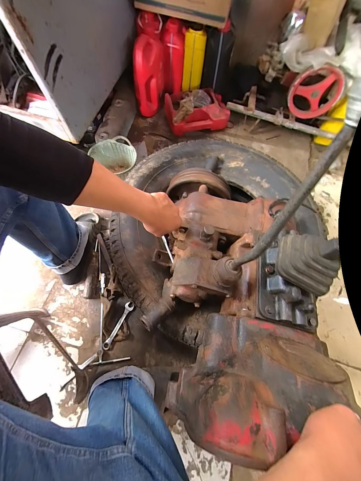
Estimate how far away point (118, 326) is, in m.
0.685
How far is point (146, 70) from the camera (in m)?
0.851
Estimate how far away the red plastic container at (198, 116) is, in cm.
97.0
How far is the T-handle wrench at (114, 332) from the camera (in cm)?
70.3
